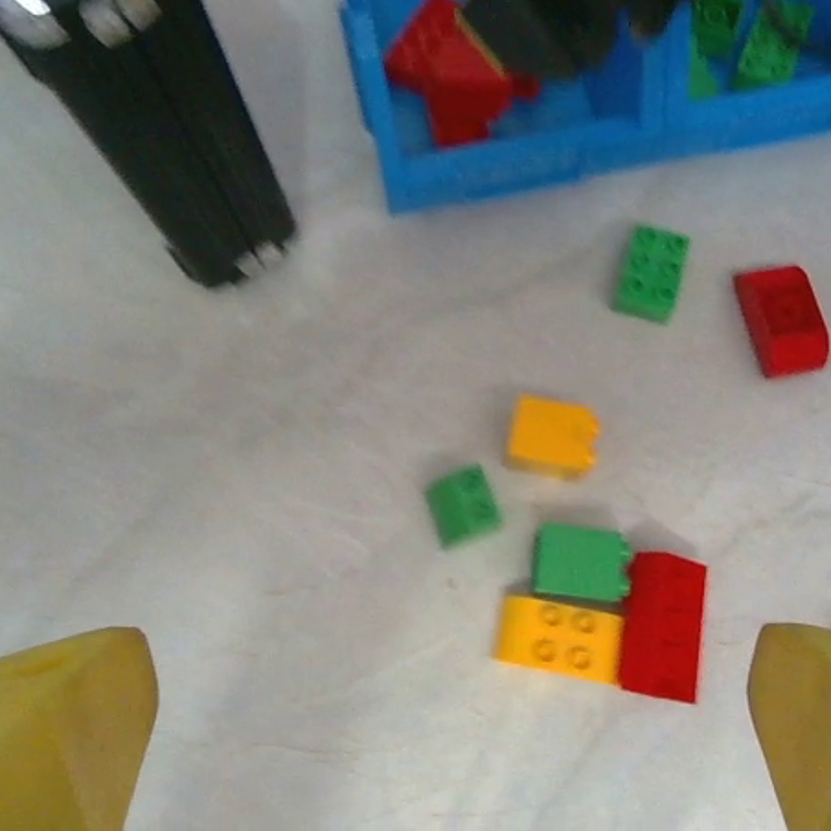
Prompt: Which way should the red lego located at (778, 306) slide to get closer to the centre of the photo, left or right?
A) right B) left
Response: B

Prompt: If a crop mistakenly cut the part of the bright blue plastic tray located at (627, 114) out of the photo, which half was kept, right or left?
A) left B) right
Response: A

